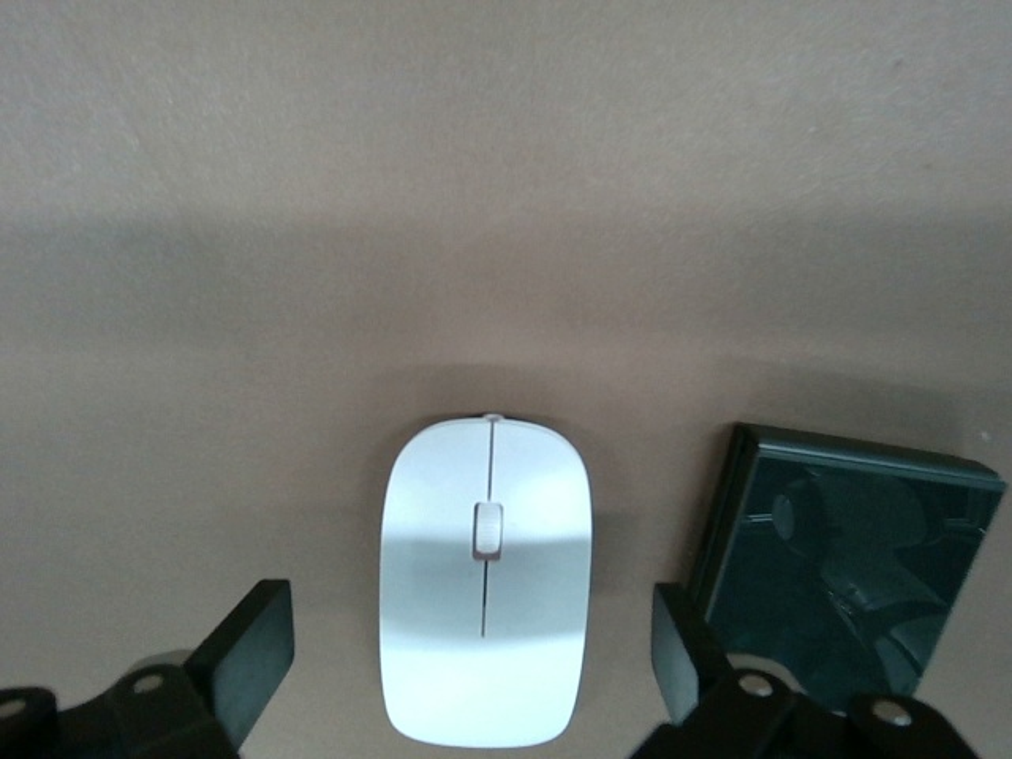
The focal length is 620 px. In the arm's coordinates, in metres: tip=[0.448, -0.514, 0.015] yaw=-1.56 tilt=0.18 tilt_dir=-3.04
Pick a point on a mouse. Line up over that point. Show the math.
Mouse: at (486, 530)
Spot straight below the gripper: (472, 618)
Error right in the picture ≈ 0.004 m
Error up in the picture ≈ 0.027 m
Picture right, in the arm's axes = (cos(yaw), sin(yaw)) = (cos(-1.56), sin(-1.56)) = (0.011, -1.000)
Picture up, in the arm's axes = (-sin(yaw), cos(yaw)) = (1.000, 0.011)
Move = error right × picture right + error up × picture up = 0.004 × (0.011, -1.000) + 0.027 × (1.000, 0.011) = (0.027, -0.004) m
Target = tip + move = (0.448, -0.514) + (0.027, -0.004) = (0.475, -0.518) m
Distance to move = √(0.027² + (-0.004)²) = 0.027 m
Already lined up (within 0.02 m)? 0.027 ≥ 0.02, so no
